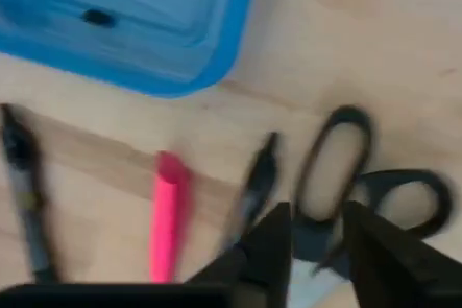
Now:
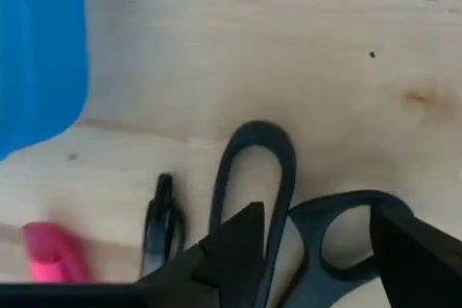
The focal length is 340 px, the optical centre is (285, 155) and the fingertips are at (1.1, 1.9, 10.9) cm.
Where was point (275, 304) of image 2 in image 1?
[333, 251]
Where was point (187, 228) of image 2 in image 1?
[276, 178]
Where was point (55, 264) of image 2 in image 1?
[171, 185]
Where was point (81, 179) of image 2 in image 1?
[206, 124]
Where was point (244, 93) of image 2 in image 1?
[347, 83]
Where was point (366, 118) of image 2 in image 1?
[432, 118]
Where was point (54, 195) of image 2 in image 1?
[182, 133]
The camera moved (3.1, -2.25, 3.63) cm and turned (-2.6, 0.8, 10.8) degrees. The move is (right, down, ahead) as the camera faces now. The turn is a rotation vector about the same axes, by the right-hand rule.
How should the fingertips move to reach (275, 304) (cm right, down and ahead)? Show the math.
Match in image 1: (333, 251)
Lens distortion: small
With the camera's turn undone = (333, 251) rotated by (2.6, -0.8, -10.8) degrees = (343, 224)
Parallax in y = 224 - 304 = -80 px
Pixels from centre = 224 - 155 = 69 px
Depth = (focal length × move down - pixels from centre × move ahead) / parallax = (340 × (-2.25) - 69 × 3.63) / (-80) = (-765 - 250.47) / (-80) = -1015.47 / (-80) = 12.7 cm
Right of the camera = (x - centre x) × depth / focal length = (275 - 285) × 12.7 / 340 = -0.4 cm
Down from the camera = (y - centre y) × depth / focal length = (304 - 155) × 12.7 / 340 = 5.6 cm
From the fingertips = (right, down, depth) - fingertips = (-0.4, 5.6, 12.7) - (1.1, 1.9, 10.9) = (-1.5, 3.7, 1.8) cm
Between the fingers? no
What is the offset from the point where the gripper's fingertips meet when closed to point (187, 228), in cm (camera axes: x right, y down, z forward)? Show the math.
Match in image 1: (276, 178)
Lens distortion: small
With the camera's turn undone = (276, 178) rotated by (2.6, -0.8, -10.8) degrees = (274, 164)
Parallax in x = 274 - 187 = 87 px
Pixels from centre = 274 - 285 = -11 px
Depth = (focal length × move right - pixels from centre × move ahead) / parallax = (340 × 3.1 - (-11) × 3.63) / 87 = (1054 - (-39.93)) / 87 = 1093.93 / 87 = 12.6 cm
Right of the camera = (x - centre x) × depth / focal length = (187 - 285) × 12.6 / 340 = -3.6 cm
Down from the camera = (y - centre y) × depth / focal length = (228 - 155) × 12.6 / 340 = 2.7 cm
From the fingertips = (right, down, depth) - fingertips = (-3.6, 2.7, 12.6) - (1.1, 1.9, 10.9) = (-4.7, 0.8, 1.7) cm
Between the fingers? maybe
